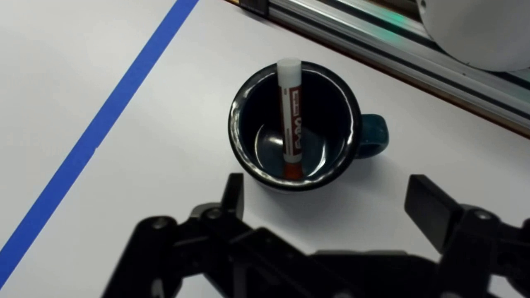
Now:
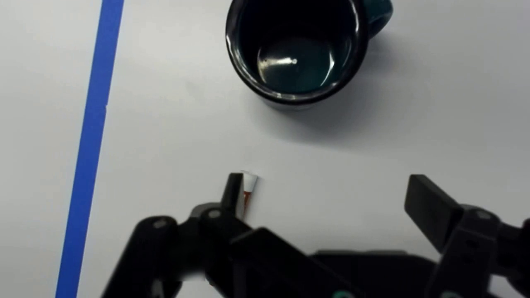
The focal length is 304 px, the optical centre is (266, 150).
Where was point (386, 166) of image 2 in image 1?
hidden
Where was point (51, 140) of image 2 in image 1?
[29, 163]
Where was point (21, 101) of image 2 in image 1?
[21, 118]
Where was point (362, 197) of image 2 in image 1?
out of view
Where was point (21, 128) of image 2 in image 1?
[7, 142]
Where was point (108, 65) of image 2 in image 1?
[115, 113]
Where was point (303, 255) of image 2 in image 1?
on the gripper
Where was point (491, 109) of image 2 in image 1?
hidden
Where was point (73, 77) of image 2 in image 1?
[79, 113]
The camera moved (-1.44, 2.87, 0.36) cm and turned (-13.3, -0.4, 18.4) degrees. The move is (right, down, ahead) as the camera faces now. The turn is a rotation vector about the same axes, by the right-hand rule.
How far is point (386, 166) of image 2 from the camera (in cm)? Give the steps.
Match in image 1: hidden, so can't triangulate
Depth by eye ≈ 30.8 cm
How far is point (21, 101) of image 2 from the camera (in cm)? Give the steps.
Match in image 1: (21, 118)
Lens distortion: small
Without the rotation = (21, 118) rotated by (13.3, 0.4, -18.4) degrees = (10, 128)
Disparity in y = 128 - 101 = 27 px
Pixels from centre = 128 - 150 = -22 px
Depth = (focal length · move down - pixels from centre · move ahead) / disparity = (304 · 2.87 - (-22) · 0.36) / 27 = (872.48 - (-7.92)) / 27 = 880.4 / 27 = 32.6 cm
